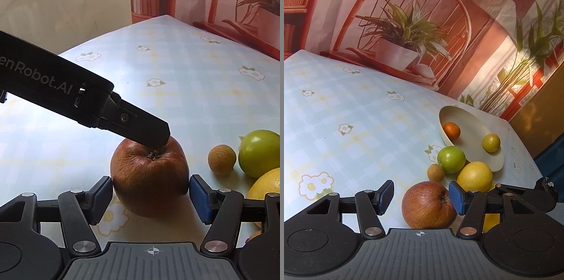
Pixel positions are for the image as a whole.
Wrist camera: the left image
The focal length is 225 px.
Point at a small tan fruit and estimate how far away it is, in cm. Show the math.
Location: (221, 159)
Endpoints: (222, 144), (222, 175)
Span in the image = 175 - 144 = 31 px
Physical span ≈ 2.8 cm
Depth = focal length · physical span / span in the image = 225 · 2.8 / 31 = 20.3 cm
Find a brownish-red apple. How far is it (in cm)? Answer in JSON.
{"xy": [150, 176], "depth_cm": 12.0}
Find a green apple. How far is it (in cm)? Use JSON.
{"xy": [263, 148], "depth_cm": 17.3}
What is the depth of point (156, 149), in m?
0.12
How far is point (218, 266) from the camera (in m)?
0.05
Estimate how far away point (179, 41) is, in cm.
41.2
